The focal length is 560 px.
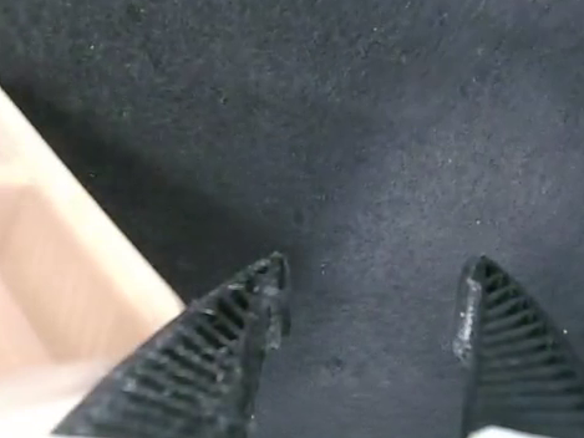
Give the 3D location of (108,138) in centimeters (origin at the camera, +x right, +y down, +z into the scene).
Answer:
(-5.8, -2.6, 18.2)

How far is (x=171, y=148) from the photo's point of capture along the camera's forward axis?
18.4 cm

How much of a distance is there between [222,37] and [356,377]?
14.1 cm

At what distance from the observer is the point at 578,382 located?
0.09m

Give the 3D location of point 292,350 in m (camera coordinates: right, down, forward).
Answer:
(0.000, 0.052, 0.225)

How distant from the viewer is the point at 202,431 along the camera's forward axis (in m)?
0.09

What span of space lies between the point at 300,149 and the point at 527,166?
7.4cm

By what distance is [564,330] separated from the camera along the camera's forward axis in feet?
0.69

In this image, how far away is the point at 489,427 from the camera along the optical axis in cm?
8.3

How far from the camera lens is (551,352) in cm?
9.7

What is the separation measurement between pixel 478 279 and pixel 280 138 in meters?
0.09

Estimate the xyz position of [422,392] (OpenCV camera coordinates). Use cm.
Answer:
(5.3, 7.1, 23.1)

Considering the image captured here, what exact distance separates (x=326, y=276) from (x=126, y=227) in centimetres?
7.3

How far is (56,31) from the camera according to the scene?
16.7cm

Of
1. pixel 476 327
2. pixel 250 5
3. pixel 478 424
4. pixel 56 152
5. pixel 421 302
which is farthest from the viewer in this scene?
pixel 421 302

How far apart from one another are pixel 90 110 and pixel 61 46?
0.78 inches

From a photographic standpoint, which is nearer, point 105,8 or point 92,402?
point 92,402

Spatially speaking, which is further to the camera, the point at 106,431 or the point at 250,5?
the point at 250,5

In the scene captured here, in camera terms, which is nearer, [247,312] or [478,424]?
[478,424]

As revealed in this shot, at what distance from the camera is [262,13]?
160 mm

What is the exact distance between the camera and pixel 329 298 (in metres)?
0.21

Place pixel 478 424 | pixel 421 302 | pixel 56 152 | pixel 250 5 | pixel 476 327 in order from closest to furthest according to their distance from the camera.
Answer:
pixel 478 424 < pixel 476 327 < pixel 250 5 < pixel 56 152 < pixel 421 302

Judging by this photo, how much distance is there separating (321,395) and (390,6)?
0.502 feet
